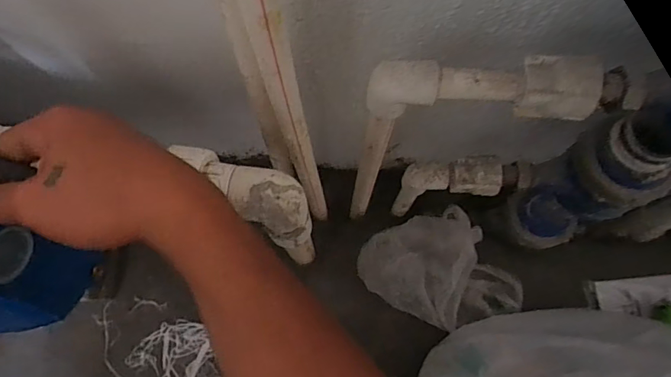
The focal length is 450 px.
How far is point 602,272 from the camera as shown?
703 mm

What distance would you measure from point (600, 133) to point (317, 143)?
0.966 feet

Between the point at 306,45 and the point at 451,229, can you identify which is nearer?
the point at 306,45

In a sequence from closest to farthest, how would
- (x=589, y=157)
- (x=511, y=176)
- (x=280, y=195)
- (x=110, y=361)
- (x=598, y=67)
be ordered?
1. (x=598, y=67)
2. (x=280, y=195)
3. (x=589, y=157)
4. (x=511, y=176)
5. (x=110, y=361)

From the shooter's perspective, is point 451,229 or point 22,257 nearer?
point 22,257

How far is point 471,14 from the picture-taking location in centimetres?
32.6

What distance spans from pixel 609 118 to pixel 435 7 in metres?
0.21

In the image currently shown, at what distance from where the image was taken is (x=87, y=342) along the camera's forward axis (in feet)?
1.98

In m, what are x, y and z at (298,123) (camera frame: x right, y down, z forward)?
(-0.027, -0.047, 0.330)

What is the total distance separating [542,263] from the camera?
654 mm

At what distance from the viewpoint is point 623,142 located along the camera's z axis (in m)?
0.38

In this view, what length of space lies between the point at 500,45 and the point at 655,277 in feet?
1.34

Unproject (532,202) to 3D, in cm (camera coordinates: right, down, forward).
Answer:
(24.7, 1.7, 56.8)

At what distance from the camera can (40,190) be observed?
0.23 meters

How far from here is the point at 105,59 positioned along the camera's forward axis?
40.2 centimetres

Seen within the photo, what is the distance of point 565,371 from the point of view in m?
0.52

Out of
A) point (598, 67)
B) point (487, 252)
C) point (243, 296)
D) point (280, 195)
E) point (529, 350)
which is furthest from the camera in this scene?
point (487, 252)

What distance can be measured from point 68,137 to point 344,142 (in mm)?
333

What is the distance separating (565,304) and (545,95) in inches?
19.74

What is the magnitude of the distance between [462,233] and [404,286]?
3.86 inches

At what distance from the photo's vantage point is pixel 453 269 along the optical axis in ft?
1.80

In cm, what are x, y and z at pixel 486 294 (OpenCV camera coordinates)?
(19.1, 13.5, 57.6)

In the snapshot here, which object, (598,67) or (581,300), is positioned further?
(581,300)
